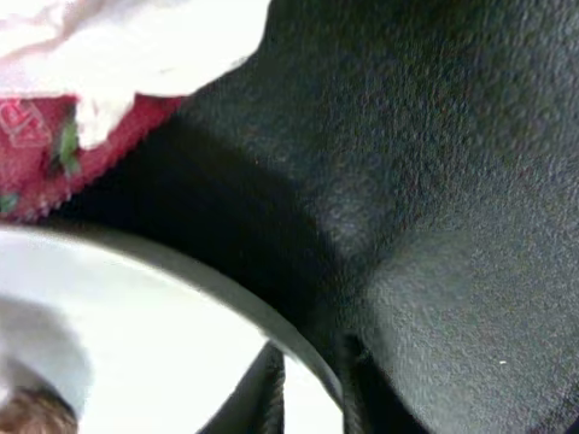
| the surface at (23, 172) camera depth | 4 inches |
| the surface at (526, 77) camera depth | 3 inches |
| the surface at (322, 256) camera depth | 4 inches |
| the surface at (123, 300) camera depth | 4 inches |
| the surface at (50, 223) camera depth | 4 inches |
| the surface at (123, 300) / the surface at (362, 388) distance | 3 inches |
